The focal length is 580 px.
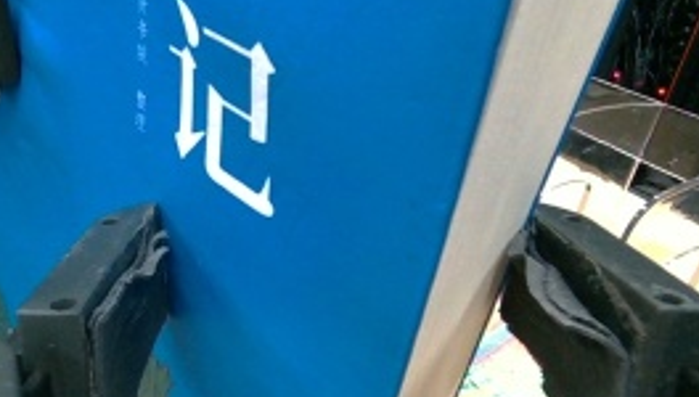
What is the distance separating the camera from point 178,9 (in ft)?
0.281

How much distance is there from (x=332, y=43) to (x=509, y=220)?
0.032 m

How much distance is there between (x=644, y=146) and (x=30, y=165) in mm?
379

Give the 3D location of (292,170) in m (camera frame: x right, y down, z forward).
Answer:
(-0.008, -0.004, 0.081)

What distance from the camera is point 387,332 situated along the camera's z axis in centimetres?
8.0

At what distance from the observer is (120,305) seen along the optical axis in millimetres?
69

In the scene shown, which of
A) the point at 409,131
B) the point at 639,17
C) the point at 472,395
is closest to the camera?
the point at 409,131

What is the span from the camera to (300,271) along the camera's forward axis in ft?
0.281

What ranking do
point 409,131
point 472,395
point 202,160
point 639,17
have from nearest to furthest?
point 409,131
point 202,160
point 472,395
point 639,17

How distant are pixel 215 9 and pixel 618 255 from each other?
0.065 meters

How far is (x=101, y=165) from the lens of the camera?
111 millimetres

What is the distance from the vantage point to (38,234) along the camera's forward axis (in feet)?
0.447

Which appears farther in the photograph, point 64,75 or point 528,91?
point 64,75

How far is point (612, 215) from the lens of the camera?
1.327 feet

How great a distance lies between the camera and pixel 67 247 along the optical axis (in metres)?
0.122

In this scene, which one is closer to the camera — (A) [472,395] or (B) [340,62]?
(B) [340,62]

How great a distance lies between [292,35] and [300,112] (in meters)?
0.010

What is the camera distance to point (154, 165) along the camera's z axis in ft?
0.289

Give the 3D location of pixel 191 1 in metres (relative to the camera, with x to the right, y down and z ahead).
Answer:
(-0.024, -0.030, 0.084)

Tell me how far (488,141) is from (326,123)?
0.020 metres

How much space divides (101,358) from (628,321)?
0.205 ft

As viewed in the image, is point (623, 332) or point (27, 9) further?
point (27, 9)

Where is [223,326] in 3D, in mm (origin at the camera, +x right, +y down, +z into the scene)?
(-19, 19, 84)
